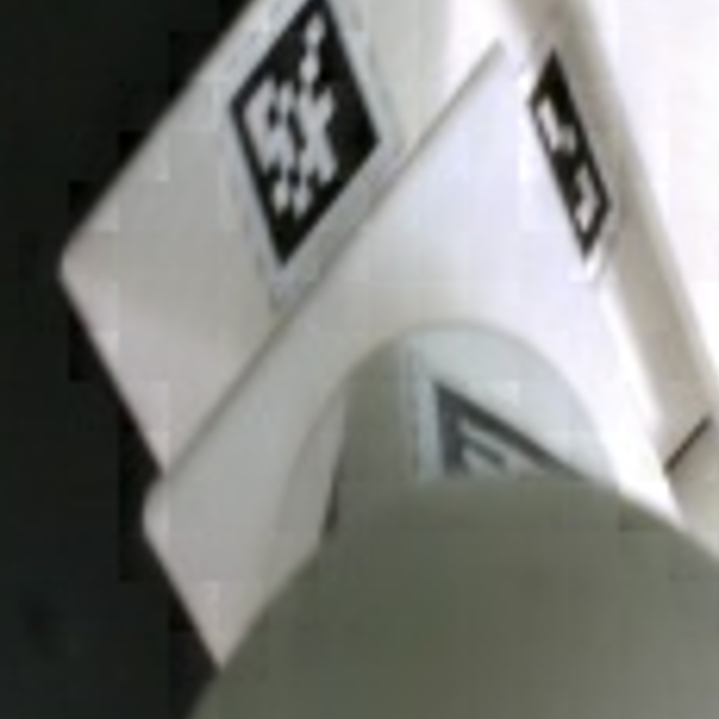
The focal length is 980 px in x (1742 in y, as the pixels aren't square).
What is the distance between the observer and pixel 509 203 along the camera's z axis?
123 mm

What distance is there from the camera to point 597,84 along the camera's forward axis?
0.167 m

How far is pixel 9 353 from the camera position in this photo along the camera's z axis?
0.615 feet

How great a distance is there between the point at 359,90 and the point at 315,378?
0.046 m

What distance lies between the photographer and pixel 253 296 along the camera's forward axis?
0.165 metres

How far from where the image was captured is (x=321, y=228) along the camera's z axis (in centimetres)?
16.2

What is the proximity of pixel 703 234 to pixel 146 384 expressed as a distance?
9.6 cm

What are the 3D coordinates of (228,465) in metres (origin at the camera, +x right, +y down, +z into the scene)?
(-0.017, 0.008, 0.128)

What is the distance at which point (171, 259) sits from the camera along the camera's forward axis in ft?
0.559

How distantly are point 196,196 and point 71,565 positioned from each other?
5.4cm

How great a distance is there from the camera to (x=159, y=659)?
0.200 metres

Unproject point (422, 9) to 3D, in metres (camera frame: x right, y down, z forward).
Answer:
(0.010, -0.032, 0.162)

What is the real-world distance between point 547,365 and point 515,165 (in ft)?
0.049

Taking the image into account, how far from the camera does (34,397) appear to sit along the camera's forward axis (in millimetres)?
189

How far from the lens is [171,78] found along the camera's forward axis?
179mm

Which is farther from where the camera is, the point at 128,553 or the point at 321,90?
the point at 128,553

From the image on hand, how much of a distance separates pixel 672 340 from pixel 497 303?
0.065 m

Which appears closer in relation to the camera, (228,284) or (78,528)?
(228,284)

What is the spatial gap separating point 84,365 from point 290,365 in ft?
0.248

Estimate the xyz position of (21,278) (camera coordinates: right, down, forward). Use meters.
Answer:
(-0.061, -0.008, 0.185)
